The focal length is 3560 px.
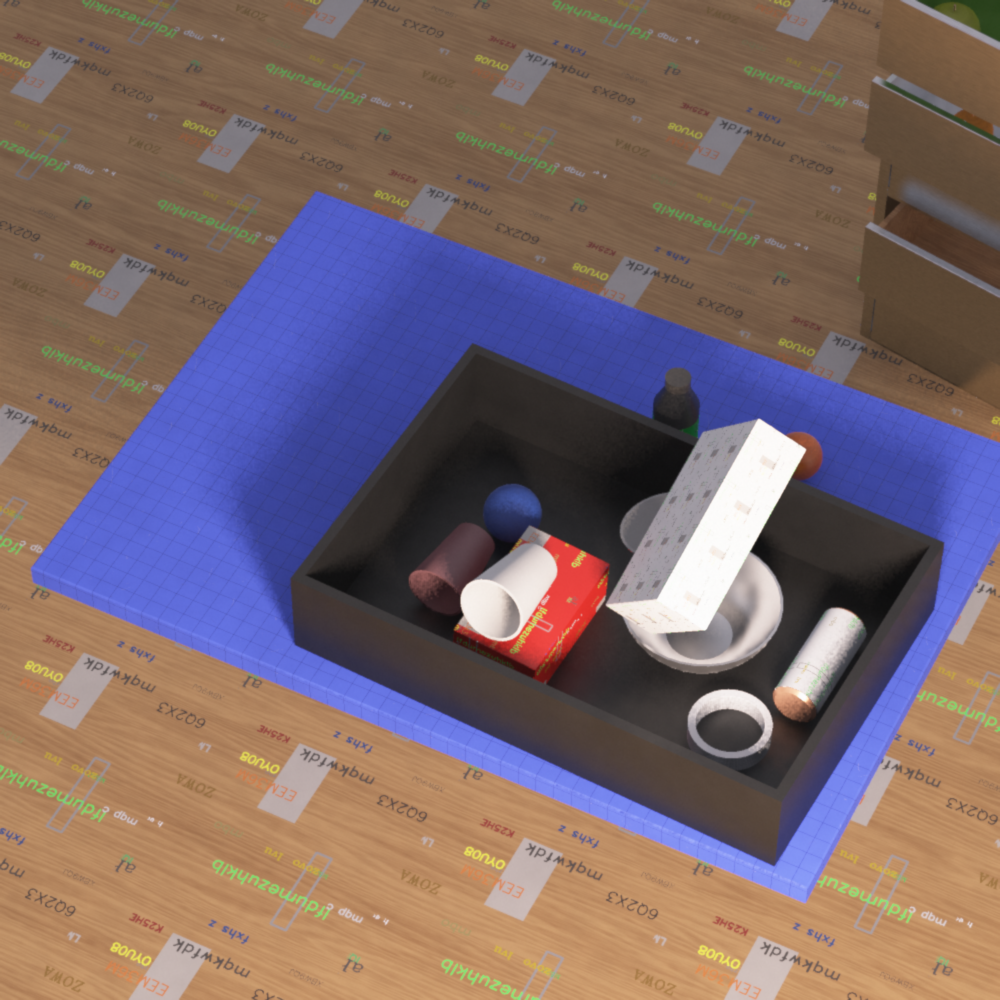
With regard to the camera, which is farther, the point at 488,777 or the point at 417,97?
the point at 417,97

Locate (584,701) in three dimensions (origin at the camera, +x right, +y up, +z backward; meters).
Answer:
(0.093, -0.222, -3.931)

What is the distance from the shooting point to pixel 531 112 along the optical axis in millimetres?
5590

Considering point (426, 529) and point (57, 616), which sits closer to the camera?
point (426, 529)

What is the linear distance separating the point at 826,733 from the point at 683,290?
167.8cm

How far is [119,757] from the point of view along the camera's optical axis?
4.794m

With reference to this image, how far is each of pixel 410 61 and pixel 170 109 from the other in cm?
39.1

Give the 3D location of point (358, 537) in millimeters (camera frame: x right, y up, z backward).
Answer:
(-159, -42, -3995)

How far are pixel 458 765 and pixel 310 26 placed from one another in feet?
4.830

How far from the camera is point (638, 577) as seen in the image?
3.833 metres

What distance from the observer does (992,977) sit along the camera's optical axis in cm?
457.6

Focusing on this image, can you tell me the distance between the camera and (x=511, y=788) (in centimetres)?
476.3

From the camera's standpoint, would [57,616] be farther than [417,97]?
No

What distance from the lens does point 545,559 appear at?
390.2 centimetres

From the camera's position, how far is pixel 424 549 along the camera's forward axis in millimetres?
4068

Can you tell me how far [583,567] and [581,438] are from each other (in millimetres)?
209

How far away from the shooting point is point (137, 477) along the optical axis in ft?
13.581

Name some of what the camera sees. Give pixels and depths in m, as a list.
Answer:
- box (705, 527): 3.739 m
- ball (511, 512): 4.026 m
